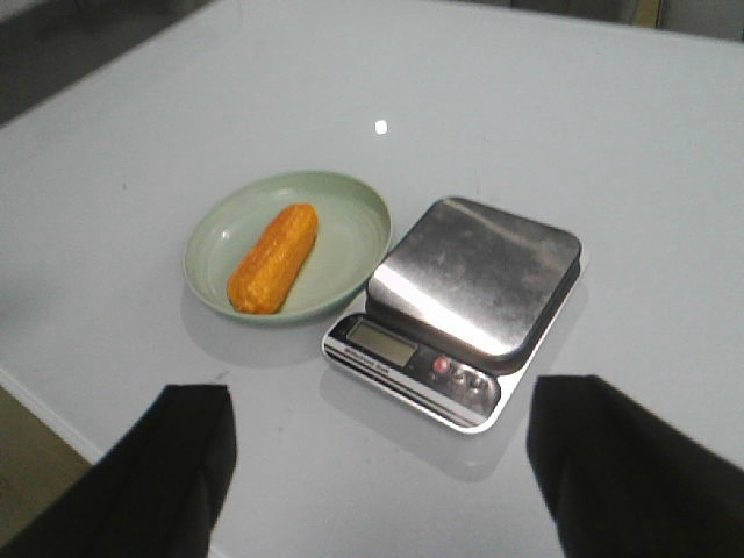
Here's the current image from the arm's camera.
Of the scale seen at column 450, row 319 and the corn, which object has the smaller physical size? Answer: The corn
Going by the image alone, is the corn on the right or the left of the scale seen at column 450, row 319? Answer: Left
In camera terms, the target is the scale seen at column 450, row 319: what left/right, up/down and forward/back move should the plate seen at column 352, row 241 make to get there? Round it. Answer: Right 8 cm / down 6 cm / back 12 cm
